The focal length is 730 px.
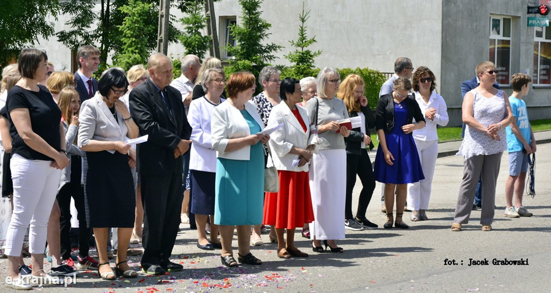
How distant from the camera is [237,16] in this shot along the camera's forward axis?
29.1 m

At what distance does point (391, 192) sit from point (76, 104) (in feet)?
14.3

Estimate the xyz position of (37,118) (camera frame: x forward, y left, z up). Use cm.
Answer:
(626, 203, 24)

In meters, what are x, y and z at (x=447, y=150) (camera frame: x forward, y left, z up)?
(19.22, -4.53, -0.11)

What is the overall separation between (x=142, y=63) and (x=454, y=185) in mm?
9002

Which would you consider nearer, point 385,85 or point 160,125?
point 160,125

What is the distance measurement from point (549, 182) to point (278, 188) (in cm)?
794

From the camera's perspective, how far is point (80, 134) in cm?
656

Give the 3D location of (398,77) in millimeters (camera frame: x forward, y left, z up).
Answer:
(10305, -1732, 974)

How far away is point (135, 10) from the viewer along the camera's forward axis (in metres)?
19.2

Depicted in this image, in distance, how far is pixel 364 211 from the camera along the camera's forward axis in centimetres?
973

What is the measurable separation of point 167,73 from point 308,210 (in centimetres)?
214

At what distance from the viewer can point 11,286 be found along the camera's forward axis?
6438mm

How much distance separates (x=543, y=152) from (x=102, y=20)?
624 inches

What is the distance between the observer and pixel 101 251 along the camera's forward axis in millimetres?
6715

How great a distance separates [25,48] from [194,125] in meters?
2.33

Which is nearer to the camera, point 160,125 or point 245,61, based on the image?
point 160,125

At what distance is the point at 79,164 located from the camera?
292 inches

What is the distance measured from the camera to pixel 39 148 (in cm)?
621

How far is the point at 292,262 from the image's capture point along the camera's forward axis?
757 cm

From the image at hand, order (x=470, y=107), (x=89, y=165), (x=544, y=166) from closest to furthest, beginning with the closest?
1. (x=89, y=165)
2. (x=470, y=107)
3. (x=544, y=166)

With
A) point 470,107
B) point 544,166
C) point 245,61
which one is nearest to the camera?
point 470,107
